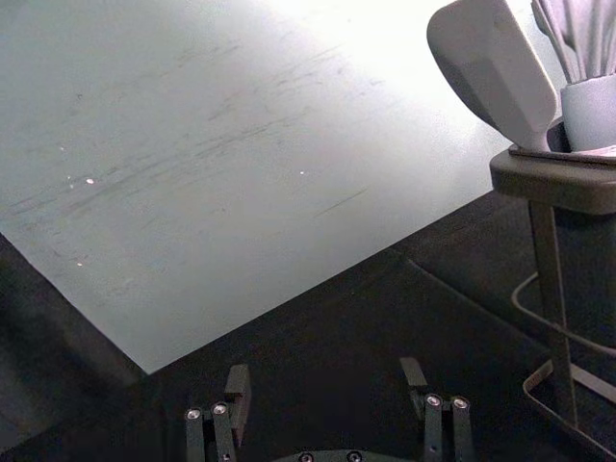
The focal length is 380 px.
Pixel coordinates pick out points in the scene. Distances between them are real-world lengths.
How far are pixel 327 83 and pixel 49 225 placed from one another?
0.508 metres

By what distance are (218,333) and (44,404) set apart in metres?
0.286

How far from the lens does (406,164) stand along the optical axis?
75.9 centimetres

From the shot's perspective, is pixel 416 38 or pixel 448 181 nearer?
pixel 416 38

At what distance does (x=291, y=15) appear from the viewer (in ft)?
2.003

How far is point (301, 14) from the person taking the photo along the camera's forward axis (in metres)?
0.615

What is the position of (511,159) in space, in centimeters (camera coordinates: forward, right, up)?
(21.6, 11.6, 3.8)

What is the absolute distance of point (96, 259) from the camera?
24.44 inches

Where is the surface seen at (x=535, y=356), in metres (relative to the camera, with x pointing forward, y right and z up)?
(0.422, 0.254, -0.148)

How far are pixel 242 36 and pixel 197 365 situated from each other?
51.0cm

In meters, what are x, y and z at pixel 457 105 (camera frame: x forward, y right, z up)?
(0.758, 0.297, 0.241)

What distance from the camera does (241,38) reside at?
596 millimetres

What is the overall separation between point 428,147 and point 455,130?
0.070m

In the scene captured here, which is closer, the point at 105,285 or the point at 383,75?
the point at 105,285

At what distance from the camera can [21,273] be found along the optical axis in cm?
57.9

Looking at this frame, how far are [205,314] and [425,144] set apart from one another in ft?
1.778

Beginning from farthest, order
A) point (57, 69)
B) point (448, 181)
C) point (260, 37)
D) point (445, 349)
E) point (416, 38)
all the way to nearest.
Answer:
point (448, 181) > point (416, 38) > point (260, 37) > point (57, 69) > point (445, 349)

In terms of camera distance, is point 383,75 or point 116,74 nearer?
point 116,74

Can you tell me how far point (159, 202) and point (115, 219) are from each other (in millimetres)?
74

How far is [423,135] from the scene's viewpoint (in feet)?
2.466

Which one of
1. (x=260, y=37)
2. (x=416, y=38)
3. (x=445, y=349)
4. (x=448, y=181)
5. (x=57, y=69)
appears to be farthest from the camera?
(x=448, y=181)

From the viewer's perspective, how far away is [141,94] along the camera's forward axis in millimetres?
574

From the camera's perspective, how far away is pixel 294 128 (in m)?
0.664
